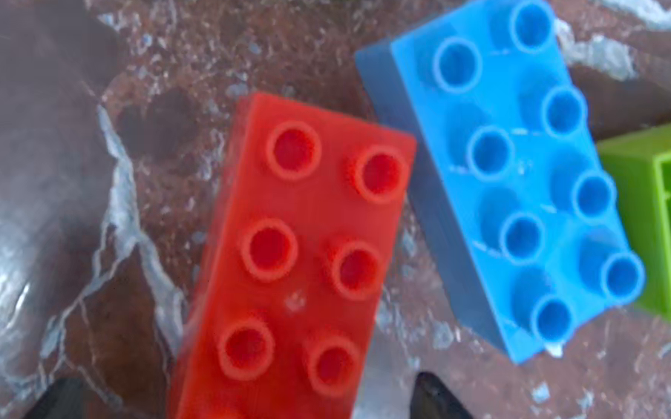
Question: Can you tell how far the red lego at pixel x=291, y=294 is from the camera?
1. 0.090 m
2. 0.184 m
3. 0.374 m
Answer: 1

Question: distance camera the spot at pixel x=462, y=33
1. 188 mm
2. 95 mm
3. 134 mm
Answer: 2

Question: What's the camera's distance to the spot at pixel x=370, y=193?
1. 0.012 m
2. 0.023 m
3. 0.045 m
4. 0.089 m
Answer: 4

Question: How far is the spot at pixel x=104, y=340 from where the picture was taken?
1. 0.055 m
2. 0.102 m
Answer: 2

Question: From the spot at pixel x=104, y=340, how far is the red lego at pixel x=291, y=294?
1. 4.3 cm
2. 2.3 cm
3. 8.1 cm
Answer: 1

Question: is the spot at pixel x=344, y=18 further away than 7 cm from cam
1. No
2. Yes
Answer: 2

